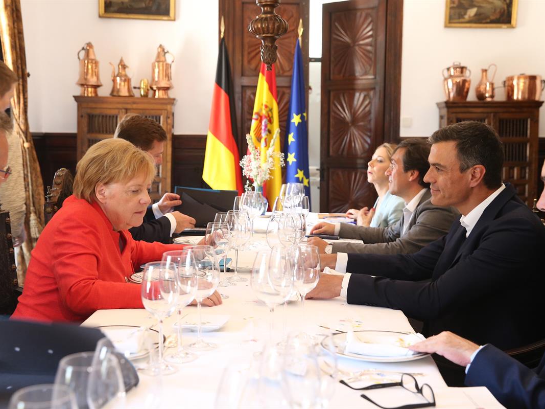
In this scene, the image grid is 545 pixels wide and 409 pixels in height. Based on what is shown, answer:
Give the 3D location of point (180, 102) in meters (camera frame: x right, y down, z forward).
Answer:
(-1.00, -1.11, 6.73)

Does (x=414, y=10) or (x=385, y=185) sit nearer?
(x=385, y=185)

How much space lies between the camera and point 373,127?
6.80 m

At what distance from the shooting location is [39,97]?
21.7ft

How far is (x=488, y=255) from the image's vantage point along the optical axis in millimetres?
2013

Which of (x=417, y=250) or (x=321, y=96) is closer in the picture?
(x=417, y=250)

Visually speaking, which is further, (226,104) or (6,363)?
(226,104)

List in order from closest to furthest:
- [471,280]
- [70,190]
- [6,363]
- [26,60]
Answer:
[6,363], [471,280], [70,190], [26,60]

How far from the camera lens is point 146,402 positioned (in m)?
0.81

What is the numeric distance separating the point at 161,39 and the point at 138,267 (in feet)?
15.1

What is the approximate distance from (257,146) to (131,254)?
378cm

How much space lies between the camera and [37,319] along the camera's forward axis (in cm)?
192

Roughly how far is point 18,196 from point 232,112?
304 centimetres

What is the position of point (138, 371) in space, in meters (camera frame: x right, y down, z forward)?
(-0.28, 0.34, 1.27)

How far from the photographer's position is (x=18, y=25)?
553 centimetres

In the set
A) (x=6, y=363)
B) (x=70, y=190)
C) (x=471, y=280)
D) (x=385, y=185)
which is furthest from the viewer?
(x=385, y=185)

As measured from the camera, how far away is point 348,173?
22.7ft

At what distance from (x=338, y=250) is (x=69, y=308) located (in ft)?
4.79

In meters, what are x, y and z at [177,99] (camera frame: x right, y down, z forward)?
(-1.03, -1.14, 6.72)

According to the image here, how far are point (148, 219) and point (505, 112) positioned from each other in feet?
13.9

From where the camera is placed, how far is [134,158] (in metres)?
2.07

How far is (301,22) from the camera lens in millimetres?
6583

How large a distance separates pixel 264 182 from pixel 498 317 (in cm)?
438
